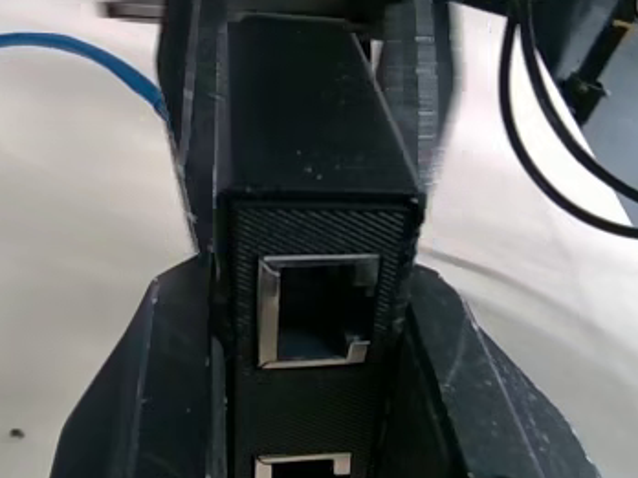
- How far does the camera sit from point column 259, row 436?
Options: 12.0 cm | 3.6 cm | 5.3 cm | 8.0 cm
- 8.0 cm
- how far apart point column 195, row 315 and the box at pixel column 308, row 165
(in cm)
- 2.0 cm
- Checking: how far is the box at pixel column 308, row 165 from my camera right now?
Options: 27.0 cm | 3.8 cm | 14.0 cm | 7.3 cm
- 7.3 cm
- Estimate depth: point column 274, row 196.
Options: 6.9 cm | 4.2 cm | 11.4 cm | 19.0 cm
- 6.9 cm
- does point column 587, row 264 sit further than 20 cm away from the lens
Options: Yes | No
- Yes
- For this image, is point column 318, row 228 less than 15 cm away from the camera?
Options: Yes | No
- Yes
